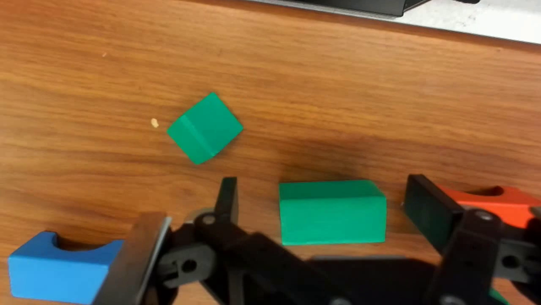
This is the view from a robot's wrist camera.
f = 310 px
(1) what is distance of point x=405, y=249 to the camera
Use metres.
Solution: ~0.213m
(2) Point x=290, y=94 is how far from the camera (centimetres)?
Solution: ~18.9cm
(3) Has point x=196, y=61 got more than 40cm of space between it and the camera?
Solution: no
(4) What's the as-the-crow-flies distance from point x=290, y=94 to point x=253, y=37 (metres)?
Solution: ~0.039m
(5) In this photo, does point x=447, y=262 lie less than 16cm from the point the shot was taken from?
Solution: yes
